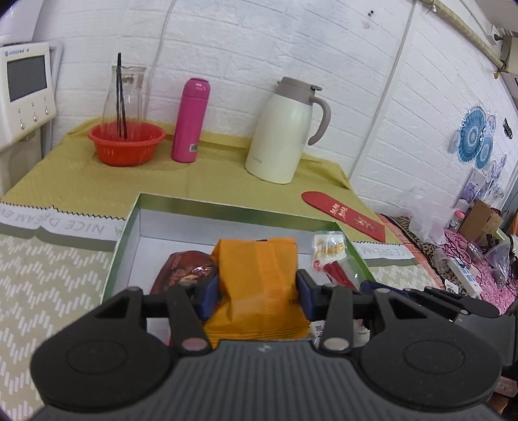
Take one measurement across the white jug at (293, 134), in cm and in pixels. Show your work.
Physical size ≈ 14.5 cm
Edges: (259, 117), (313, 144)
Apparent size = √((313 − 259)² + (144 − 117)²) = 60 px
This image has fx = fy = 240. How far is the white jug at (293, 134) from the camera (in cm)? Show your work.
Distance = focal length × physical size ÷ apparent size = 240 × 14.5 ÷ 60 = 58.0 cm
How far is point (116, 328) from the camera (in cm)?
5.7
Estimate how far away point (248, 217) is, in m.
0.314
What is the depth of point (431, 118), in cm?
73.7
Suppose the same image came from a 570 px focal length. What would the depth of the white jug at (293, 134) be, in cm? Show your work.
Distance = focal length × physical size ÷ apparent size = 570 × 14.5 ÷ 60 = 137.8 cm
